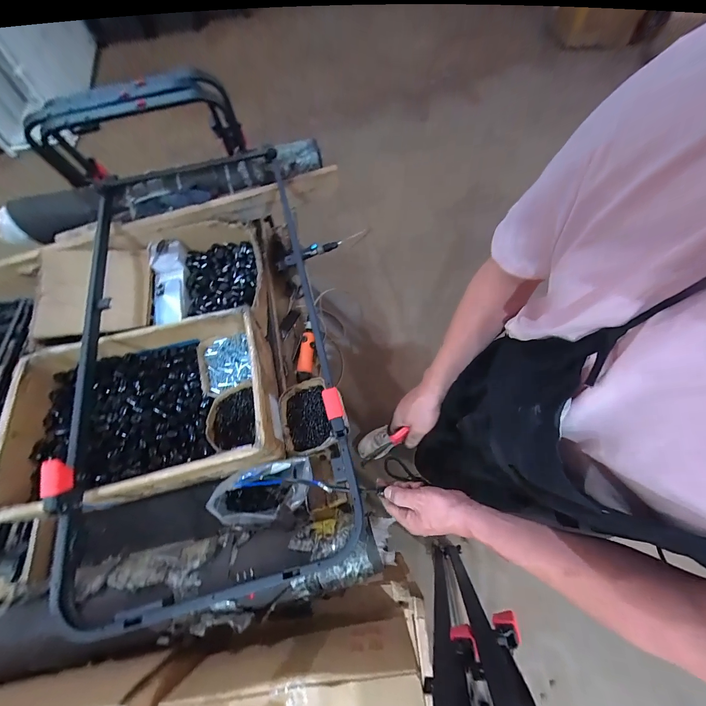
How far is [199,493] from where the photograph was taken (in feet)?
2.553

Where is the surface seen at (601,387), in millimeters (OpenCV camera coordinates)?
(212, 30, 269)

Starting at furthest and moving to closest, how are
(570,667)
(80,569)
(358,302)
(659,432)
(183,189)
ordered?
(358,302) > (570,667) > (183,189) > (80,569) > (659,432)

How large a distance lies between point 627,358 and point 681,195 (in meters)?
0.114

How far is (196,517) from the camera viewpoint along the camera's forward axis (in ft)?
2.548

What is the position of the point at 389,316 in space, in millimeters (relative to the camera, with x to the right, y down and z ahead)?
(236, -240, 2068)

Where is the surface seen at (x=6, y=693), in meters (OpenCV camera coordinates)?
(-0.508, 0.500, 0.462)

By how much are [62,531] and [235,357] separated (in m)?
0.445

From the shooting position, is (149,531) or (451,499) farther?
(149,531)

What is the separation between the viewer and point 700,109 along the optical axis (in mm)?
186

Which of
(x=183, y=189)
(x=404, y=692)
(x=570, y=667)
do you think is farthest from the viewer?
(x=570, y=667)

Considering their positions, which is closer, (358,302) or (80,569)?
(80,569)

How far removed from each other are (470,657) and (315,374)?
0.646 meters

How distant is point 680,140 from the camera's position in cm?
19.4

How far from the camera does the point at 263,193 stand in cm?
94.4

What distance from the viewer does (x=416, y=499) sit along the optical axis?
0.484m

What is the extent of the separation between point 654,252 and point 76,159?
1.410 metres

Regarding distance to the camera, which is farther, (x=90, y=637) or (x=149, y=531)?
(x=149, y=531)

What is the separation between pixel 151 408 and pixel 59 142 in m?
0.831

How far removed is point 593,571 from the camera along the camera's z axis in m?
0.358

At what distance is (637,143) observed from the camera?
21.3cm

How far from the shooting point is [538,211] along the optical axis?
0.305 meters

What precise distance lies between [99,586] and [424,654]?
1.945 feet
